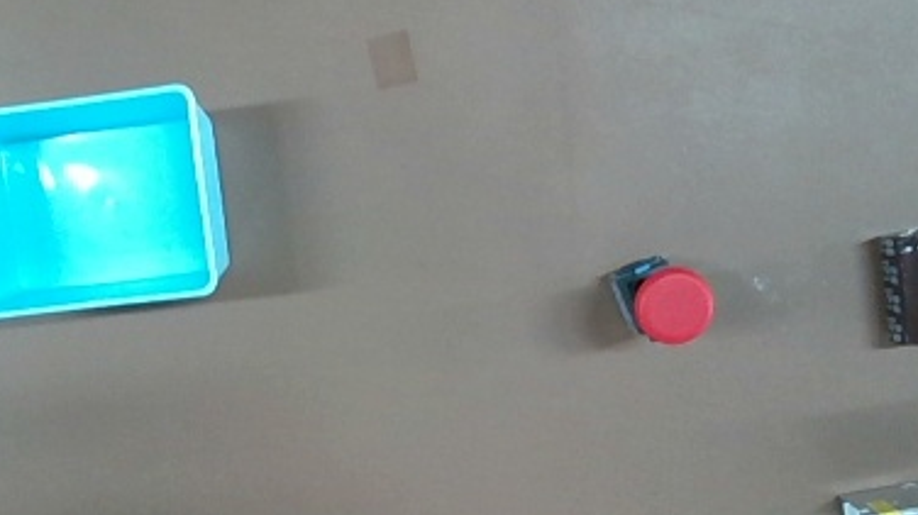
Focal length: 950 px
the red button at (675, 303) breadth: 3.8 cm.
